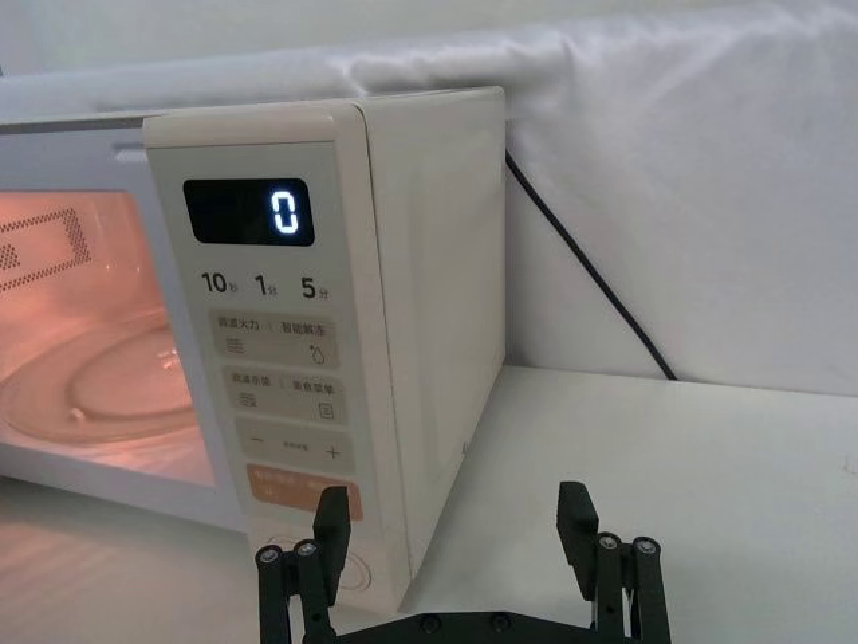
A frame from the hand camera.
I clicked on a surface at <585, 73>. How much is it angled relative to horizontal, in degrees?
Approximately 88 deg.
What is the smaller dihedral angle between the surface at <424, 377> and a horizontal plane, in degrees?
Approximately 89 deg.
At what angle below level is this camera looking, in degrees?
Approximately 24 deg.
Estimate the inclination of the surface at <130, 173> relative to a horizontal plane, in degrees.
Approximately 89 deg.
